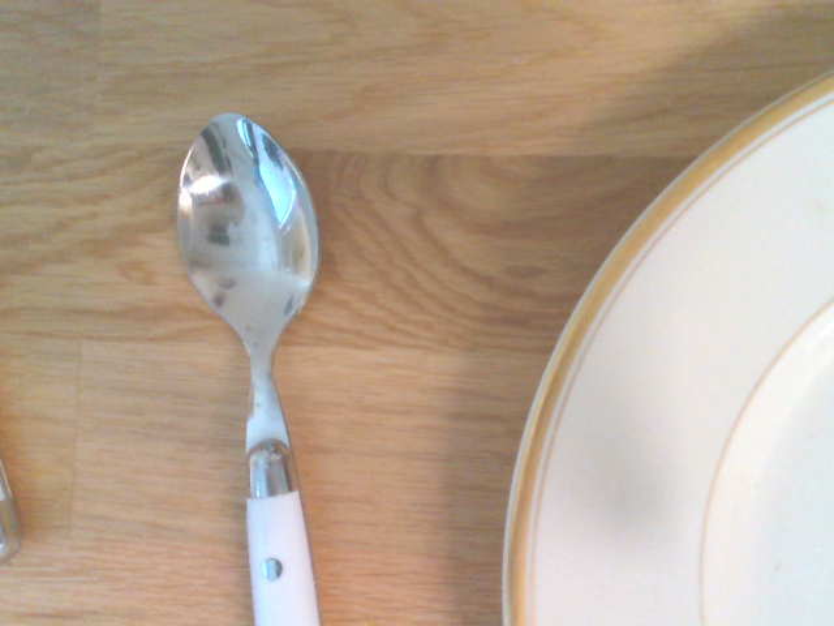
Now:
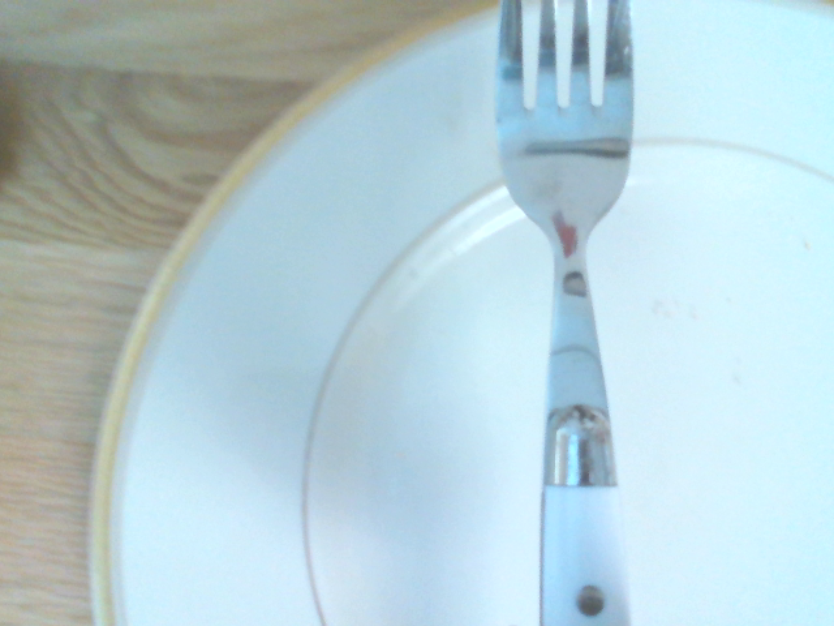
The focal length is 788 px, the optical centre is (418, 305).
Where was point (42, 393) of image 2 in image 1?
[397, 506]
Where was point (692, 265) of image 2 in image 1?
out of view
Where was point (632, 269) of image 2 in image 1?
out of view
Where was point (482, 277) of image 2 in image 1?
out of view
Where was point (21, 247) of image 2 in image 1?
[354, 356]
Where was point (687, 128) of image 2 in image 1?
out of view
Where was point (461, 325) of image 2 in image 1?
out of view
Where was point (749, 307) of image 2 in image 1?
out of view
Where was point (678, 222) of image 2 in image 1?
out of view
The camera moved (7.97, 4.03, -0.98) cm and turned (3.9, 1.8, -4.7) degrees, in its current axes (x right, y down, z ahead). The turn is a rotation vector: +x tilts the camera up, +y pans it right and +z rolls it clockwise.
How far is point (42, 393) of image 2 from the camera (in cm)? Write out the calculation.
Same point in image 1: (397, 506)
Lens distortion: small
With the camera's turn undone = (397, 506) rotated by (-3.9, -1.8, 4.7) degrees = (353, 561)
Disparity in x = 353 - 42 = 311 px
Pixels from centre = 353 - 418 = -65 px
Depth = (focal length · move right - pixels from centre · move ahead) / disparity = (788 · 7.97 - (-65) · (-0.98)) / 311 = (6280.36 - 63.7) / 311 = 6216.66 / 311 = 20.0 cm
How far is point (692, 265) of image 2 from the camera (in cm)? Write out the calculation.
Same point in image 1: out of view, so can't triangulate
Depth ≈ 20.1 cm
